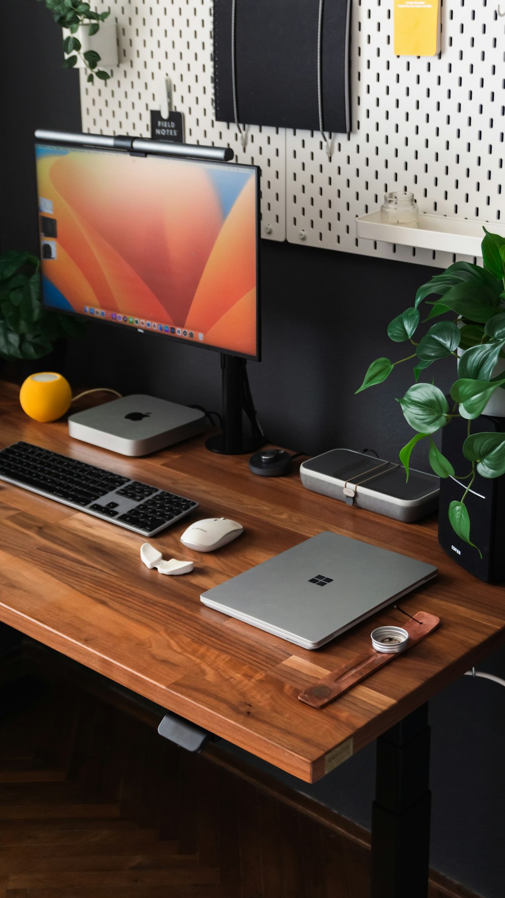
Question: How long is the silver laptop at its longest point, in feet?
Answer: It's about 1.1 feet long.

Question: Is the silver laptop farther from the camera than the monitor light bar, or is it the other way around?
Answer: The monitor light bar is further.

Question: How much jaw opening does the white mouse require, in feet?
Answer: About 0.2 feet, judging by the image.

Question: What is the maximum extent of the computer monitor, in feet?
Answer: Maybe 2.2 feet.

